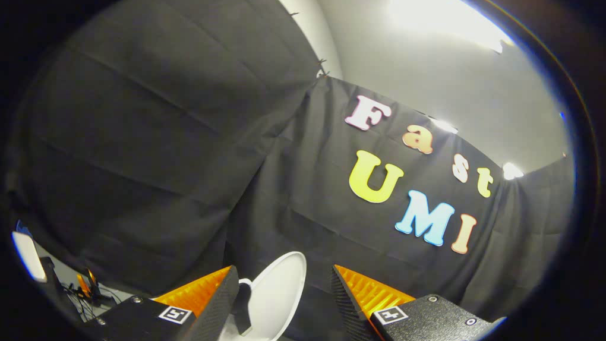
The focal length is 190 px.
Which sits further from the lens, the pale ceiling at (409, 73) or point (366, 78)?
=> point (366, 78)
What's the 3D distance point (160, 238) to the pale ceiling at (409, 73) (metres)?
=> 3.430
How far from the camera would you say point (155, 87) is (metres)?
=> 0.486
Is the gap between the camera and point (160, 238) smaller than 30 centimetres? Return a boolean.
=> false
